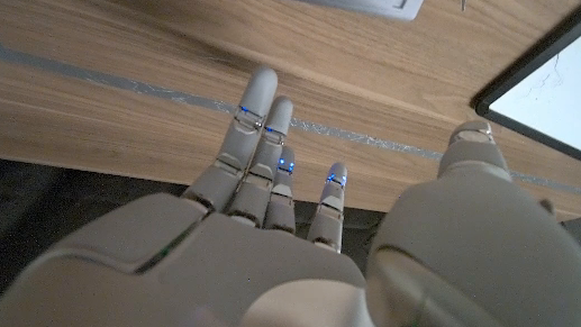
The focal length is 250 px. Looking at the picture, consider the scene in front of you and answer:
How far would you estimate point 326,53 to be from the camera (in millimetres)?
242

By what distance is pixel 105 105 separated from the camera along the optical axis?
31.9 cm

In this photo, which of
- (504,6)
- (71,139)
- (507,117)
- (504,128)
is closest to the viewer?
(504,6)

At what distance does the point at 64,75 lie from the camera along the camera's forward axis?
283 mm

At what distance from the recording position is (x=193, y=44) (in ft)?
0.792

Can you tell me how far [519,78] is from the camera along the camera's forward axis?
0.804 feet

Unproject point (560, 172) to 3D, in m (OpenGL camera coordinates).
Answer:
(0.506, -0.015, -0.430)

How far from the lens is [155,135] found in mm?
369

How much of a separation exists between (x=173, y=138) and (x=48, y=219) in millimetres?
257

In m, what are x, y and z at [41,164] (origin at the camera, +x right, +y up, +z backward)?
(-0.421, -0.003, -0.457)

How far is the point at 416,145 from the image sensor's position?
368 millimetres

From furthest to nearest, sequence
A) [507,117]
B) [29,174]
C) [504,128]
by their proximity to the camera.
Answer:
[29,174]
[504,128]
[507,117]

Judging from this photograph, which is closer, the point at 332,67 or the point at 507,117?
the point at 332,67

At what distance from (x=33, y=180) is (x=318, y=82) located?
1.657 feet

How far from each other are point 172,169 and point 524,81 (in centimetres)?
50.3

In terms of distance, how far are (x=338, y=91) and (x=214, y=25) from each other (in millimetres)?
138

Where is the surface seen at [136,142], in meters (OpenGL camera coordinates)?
(-0.225, 0.028, -0.386)

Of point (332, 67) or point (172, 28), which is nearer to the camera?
point (172, 28)

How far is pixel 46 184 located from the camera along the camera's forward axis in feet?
1.489

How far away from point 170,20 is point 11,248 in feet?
1.423

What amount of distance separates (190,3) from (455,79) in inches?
10.48

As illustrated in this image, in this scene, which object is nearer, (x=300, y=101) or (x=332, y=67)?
(x=332, y=67)

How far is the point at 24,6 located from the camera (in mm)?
221
